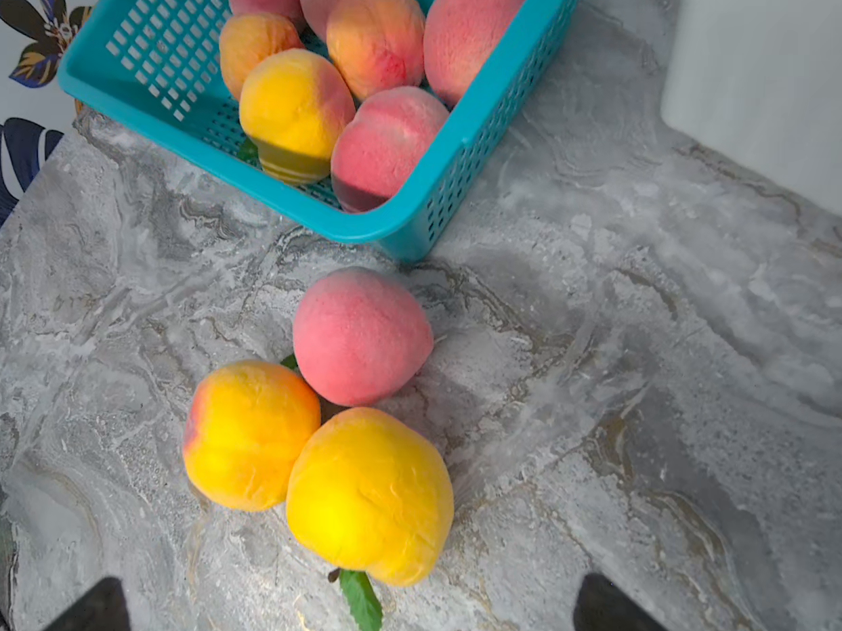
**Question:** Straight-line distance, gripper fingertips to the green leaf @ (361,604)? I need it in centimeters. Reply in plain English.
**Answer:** The straight-line distance between the gripper tips and the green leaf @ (361,604) is 12.9 cm.

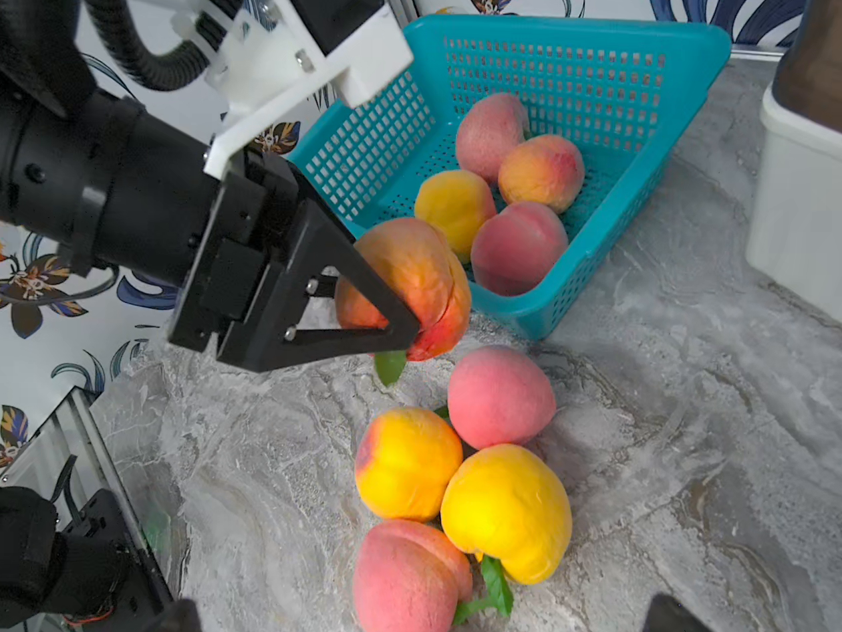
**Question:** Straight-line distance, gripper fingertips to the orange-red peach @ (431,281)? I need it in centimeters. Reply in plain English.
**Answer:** The straight-line distance between the gripper tips and the orange-red peach @ (431,281) is 14.1 cm.

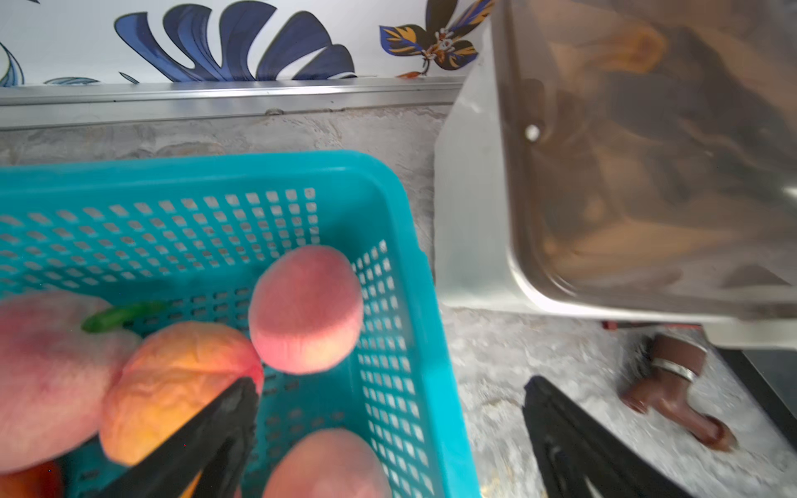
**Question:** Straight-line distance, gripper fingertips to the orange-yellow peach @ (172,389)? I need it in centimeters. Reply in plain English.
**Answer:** The straight-line distance between the gripper tips and the orange-yellow peach @ (172,389) is 12.0 cm.

